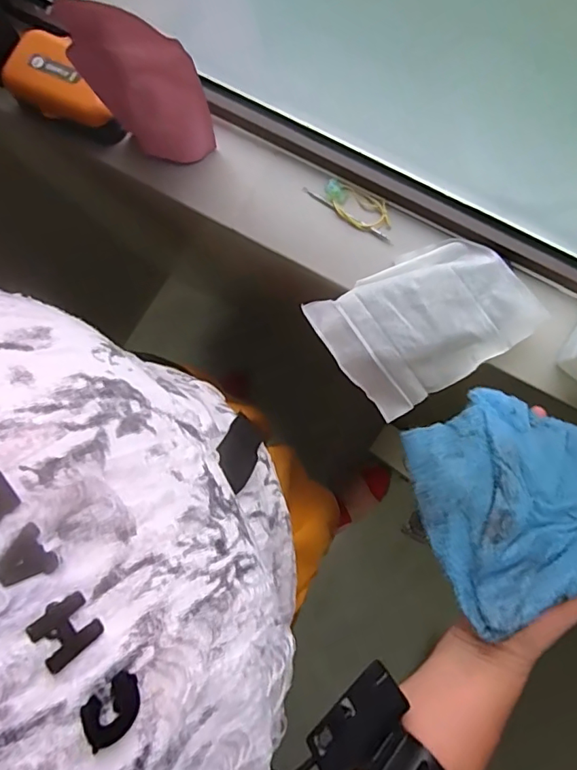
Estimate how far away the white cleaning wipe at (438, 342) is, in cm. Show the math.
Endpoints: (340, 369), (508, 265)
Actual size ≈ 20.1 cm
Size in pixels = √((508 - 340)² + (369 - 265)²) = 198 px
Focal length ≈ 500 px
Depth = focal length · actual size / size in pixels = 500 · 20.1 / 198 = 50.8 cm
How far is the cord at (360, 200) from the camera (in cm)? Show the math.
Endpoints: (323, 191), (390, 225)
Actual size ≈ 8.0 cm
Size in pixels = √((390 - 323)² + (225 - 191)²) = 75 px
Depth = focal length · actual size / size in pixels = 500 · 8.0 / 75 = 53.3 cm
